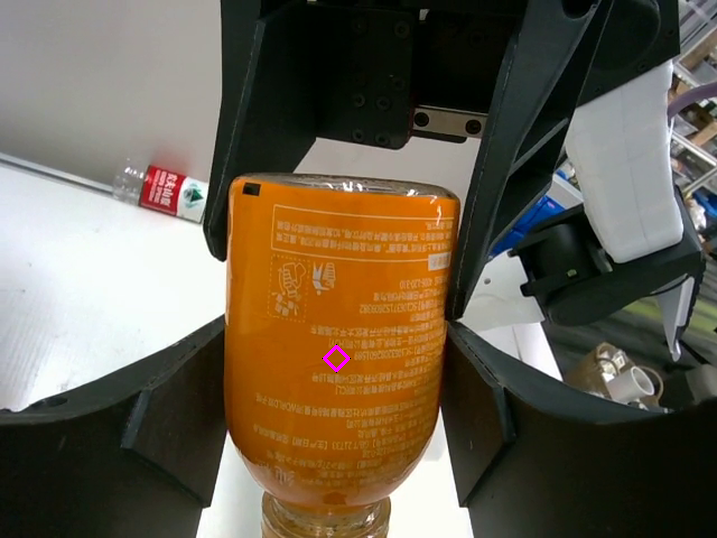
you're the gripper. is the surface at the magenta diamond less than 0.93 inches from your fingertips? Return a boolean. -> false
